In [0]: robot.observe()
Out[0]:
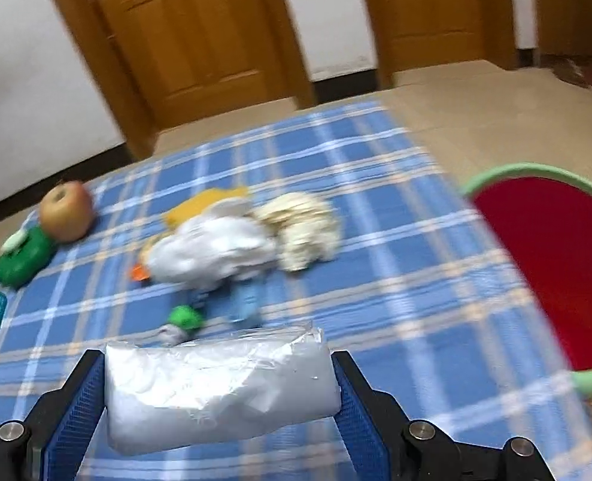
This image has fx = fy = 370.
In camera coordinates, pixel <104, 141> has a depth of 66.1 in.
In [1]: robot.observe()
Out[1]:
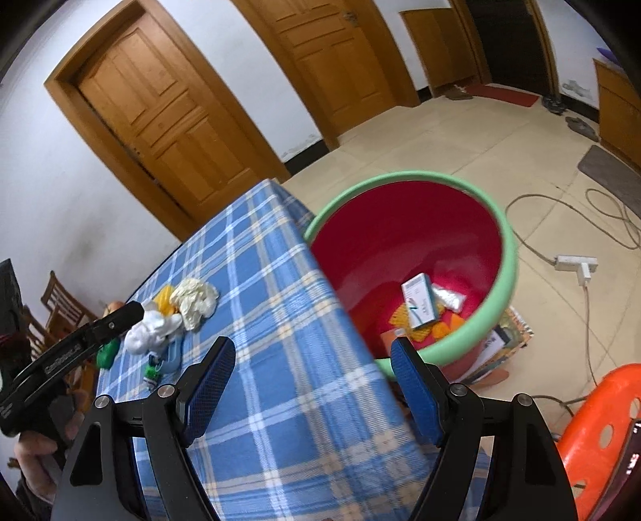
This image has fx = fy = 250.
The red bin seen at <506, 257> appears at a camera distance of 5.9 in.
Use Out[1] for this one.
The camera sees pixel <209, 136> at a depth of 60.1 in.
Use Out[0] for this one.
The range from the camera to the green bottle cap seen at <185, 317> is 9.4 in.
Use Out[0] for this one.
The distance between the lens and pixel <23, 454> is 2.1 in.
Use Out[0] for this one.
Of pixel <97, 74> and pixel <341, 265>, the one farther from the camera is pixel <97, 74>.
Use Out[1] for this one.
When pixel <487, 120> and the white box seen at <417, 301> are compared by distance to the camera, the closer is the white box seen at <417, 301>.
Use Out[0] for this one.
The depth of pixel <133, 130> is 67.1 in.
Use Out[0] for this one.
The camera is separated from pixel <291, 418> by 3.8 in.
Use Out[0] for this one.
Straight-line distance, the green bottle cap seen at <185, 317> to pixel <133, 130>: 69.1 in.
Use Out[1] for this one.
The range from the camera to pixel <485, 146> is 38.9 in.
